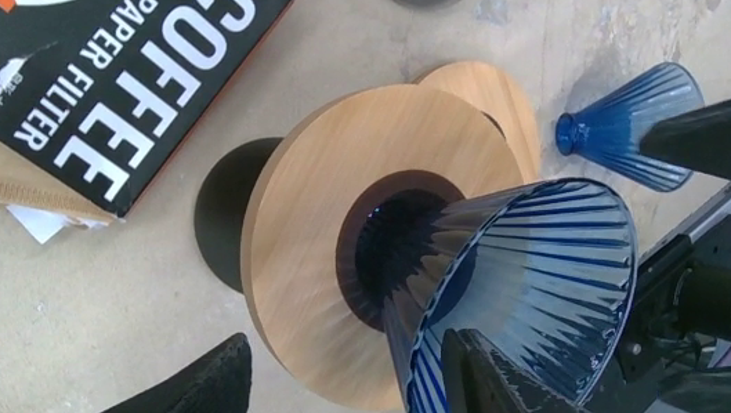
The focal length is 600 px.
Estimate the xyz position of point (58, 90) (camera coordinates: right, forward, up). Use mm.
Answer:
(-118, 236, 45)

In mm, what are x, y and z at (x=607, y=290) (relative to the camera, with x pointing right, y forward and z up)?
(77, 184, -27)

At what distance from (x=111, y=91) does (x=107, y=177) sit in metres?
0.035

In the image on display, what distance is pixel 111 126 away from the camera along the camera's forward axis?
248 mm

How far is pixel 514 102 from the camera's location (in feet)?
1.269

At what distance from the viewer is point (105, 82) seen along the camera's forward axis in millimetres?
246

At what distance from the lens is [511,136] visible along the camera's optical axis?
388 millimetres

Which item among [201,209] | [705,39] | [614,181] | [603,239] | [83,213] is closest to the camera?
[603,239]

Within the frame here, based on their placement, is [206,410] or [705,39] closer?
[206,410]

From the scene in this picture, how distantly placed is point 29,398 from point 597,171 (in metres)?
0.412

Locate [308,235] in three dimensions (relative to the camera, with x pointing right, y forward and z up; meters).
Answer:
(-0.018, 0.196, -0.010)

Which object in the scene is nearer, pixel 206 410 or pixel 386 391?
pixel 206 410

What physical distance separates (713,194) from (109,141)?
538 millimetres

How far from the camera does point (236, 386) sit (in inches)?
5.15

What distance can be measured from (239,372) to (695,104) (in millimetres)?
380

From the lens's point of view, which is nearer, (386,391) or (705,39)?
(386,391)

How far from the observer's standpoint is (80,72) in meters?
0.240

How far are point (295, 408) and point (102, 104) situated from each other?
0.209 meters

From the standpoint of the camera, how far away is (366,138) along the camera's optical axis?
0.203 meters

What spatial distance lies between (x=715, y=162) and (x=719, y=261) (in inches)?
16.22

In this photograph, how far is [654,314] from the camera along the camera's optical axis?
19.67 inches

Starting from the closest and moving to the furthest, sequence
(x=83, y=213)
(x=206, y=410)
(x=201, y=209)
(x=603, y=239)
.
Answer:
(x=206, y=410) → (x=603, y=239) → (x=83, y=213) → (x=201, y=209)

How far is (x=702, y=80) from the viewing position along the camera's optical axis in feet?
1.726
